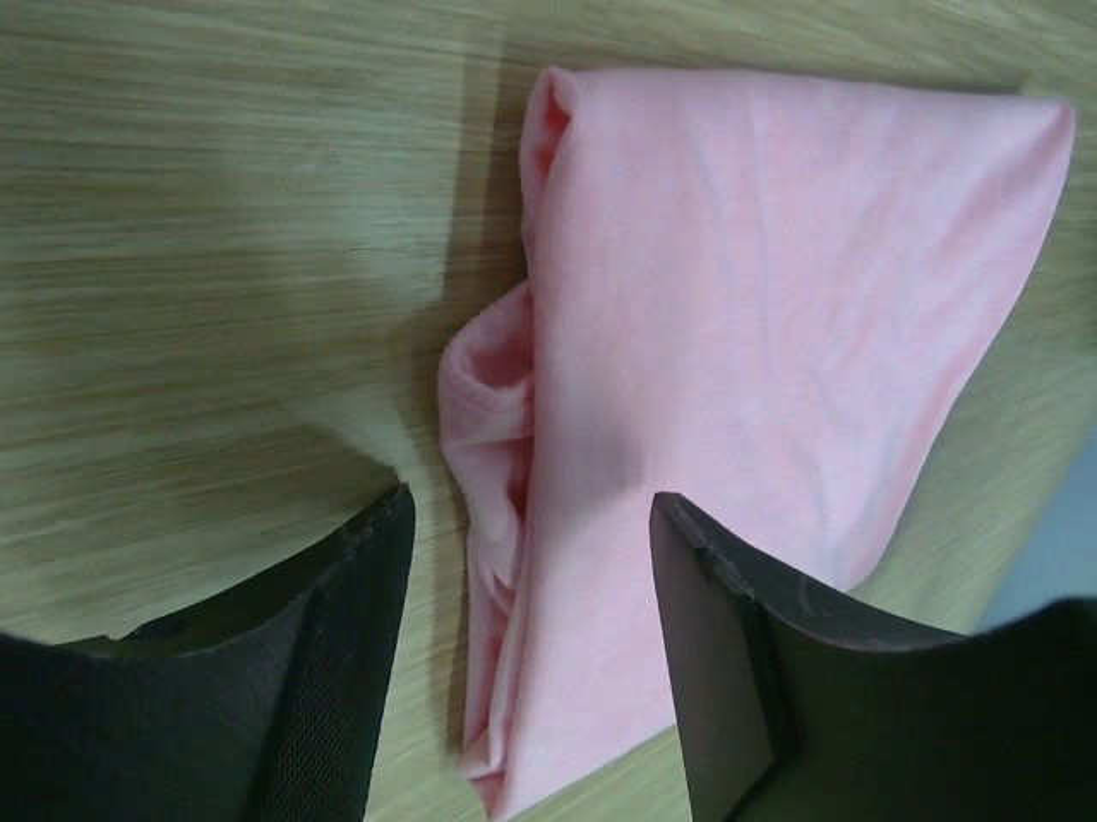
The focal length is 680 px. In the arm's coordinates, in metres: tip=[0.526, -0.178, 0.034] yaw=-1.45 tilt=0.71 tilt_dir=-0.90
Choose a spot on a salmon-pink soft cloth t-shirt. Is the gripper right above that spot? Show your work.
Salmon-pink soft cloth t-shirt: at (779, 264)
Where the gripper would land: (534, 496)
Offset right in the image ≈ 0.075 m
Offset up in the image ≈ 0.039 m
Image right, in the arm's axes = (cos(yaw), sin(yaw)) = (cos(-1.45), sin(-1.45)) = (0.121, -0.993)
Image up, in the arm's axes = (-sin(yaw), cos(yaw)) = (0.993, 0.121)
Move = offset right * image right + offset up * image up = 0.075 * (0.121, -0.993) + 0.039 * (0.993, 0.121) = (0.048, -0.070) m
Goal = tip + move = (0.526, -0.178) + (0.048, -0.070) = (0.574, -0.248) m
Distance to move = sqrt(0.048^2 + (-0.070)^2) = 0.085 m
Lined up (within 0.02 m)? 0.085 >= 0.02, so no
